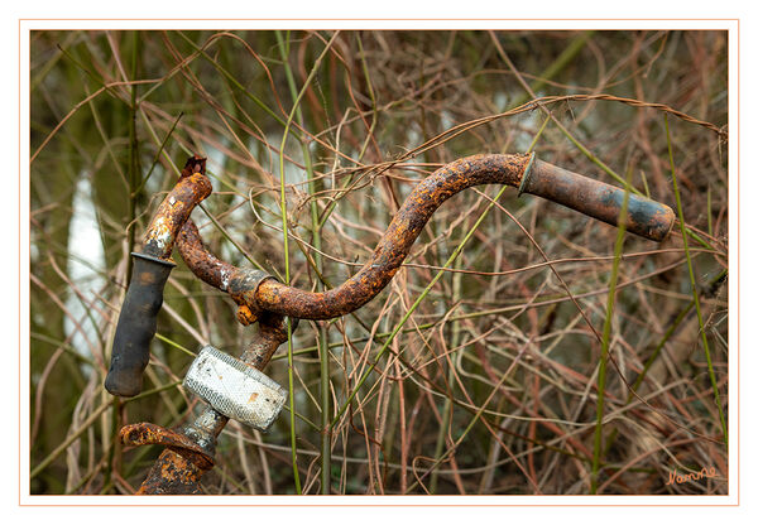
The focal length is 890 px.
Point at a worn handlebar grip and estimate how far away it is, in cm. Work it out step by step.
Location: (599, 200)
Opposite edges: (526, 174), (671, 226)
Span in pixels = sqrt((671 - 526)^2 + (226 - 174)^2) = 154 px
Actual span: about 11.9 cm
Depth = focal length * actual span / span in pixels = 890 * 11.9 / 154 = 68.8 cm
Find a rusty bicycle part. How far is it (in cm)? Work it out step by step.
Location: (300, 302)
Opposite edges: (110, 370), (660, 203)
Span in pixels = sqrt((660 - 110)^2 + (370 - 203)^2) = 575 px
Actual span: about 45.3 cm
Depth = focal length * actual span / span in pixels = 890 * 45.3 / 575 = 70.1 cm
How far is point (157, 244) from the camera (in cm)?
68.5
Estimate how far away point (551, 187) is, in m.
0.696
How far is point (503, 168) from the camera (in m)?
0.703
